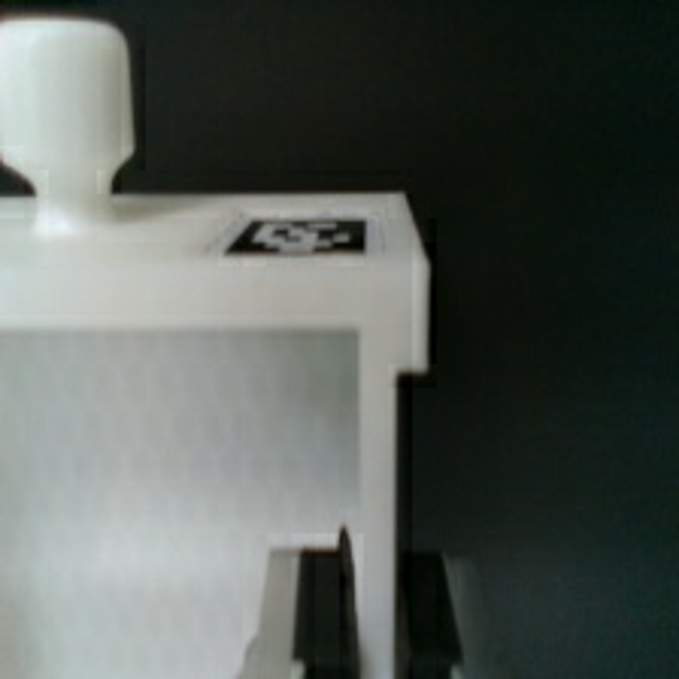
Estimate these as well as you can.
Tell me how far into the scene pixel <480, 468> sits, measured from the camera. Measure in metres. 0.135 m
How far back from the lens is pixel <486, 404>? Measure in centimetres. 13.2 cm
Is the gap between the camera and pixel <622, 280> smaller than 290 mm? Yes
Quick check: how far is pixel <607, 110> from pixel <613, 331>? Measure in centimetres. 3.2 cm
